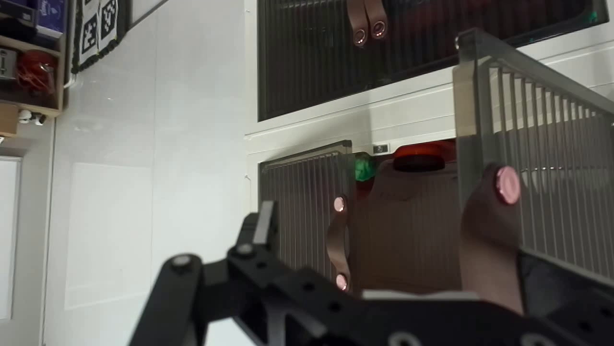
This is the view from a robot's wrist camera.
The z-distance from the camera to the surface at column 274, row 214 is 5.6 in.
The estimated distance from the surface at column 213, row 302 to the surface at column 313, row 315 is 1.6 in.
As the crow flies, the surface at column 33, row 69 to the surface at column 319, row 190 is 83.3 in.
